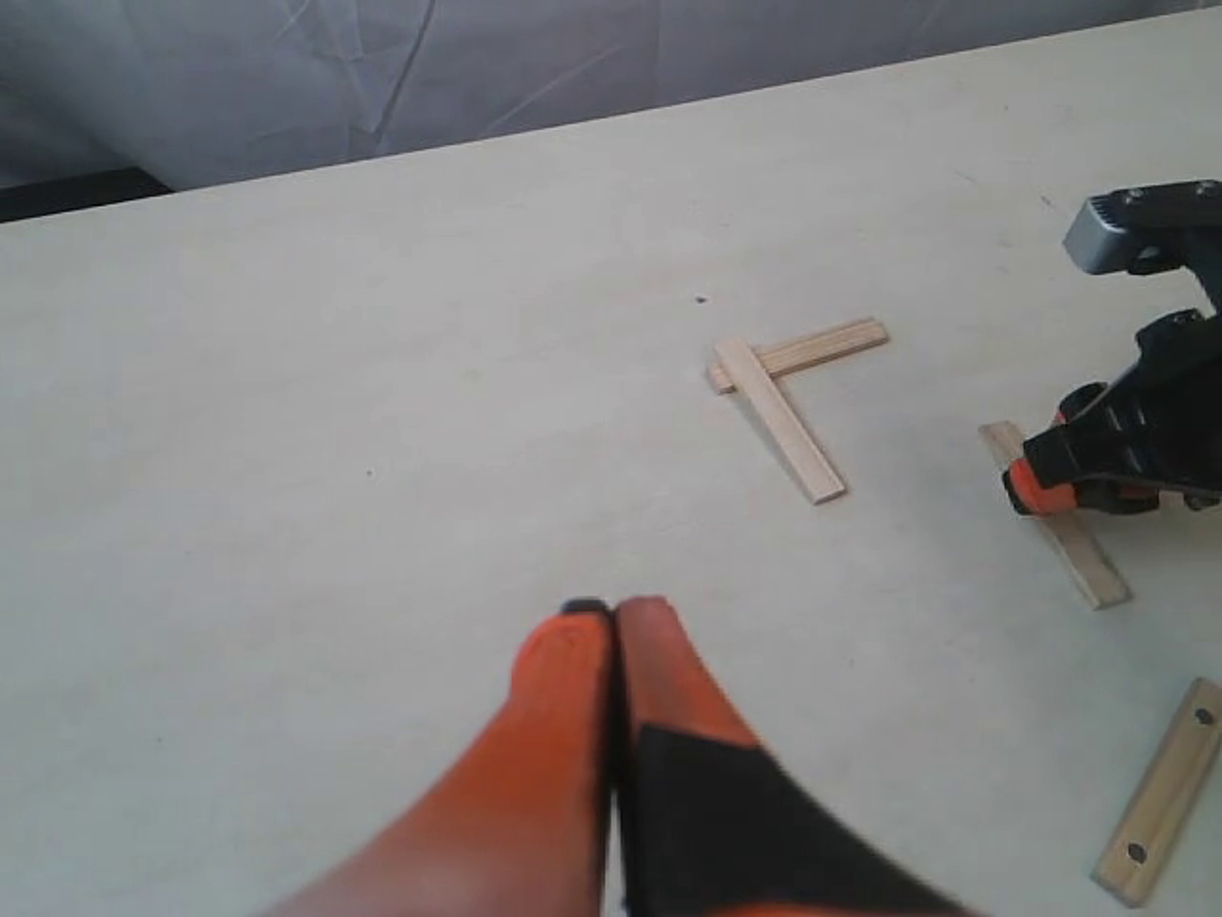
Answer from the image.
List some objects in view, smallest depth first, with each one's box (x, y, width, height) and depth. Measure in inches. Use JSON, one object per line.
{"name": "wooden block", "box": [1092, 678, 130, 229], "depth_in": 15.1}
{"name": "wooden block", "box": [980, 422, 152, 187], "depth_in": 18.3}
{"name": "wooden block", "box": [716, 338, 130, 166], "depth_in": 21.1}
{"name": "wooden block", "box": [708, 317, 182, 77], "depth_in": 21.4}

